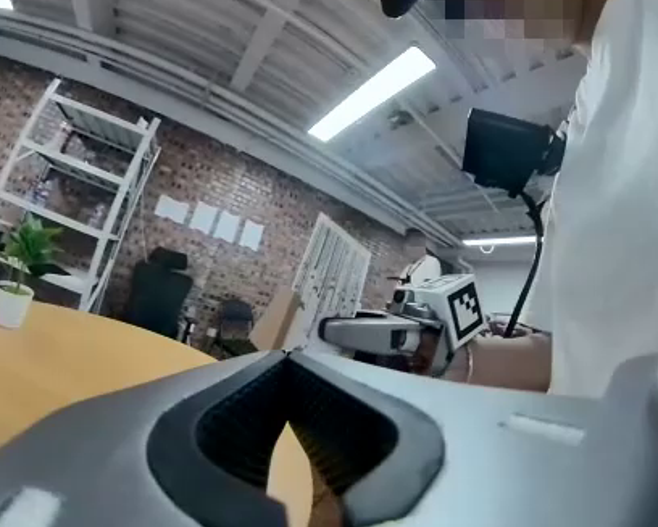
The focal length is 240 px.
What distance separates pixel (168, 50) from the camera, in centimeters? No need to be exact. 167 centimeters
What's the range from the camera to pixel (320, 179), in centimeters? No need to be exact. 315 centimeters
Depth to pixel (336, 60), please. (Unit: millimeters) 1738 millimeters
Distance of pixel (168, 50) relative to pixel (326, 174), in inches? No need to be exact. 99 inches
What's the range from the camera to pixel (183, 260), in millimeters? 2030 millimeters
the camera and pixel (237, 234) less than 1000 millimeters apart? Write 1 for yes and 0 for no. 0
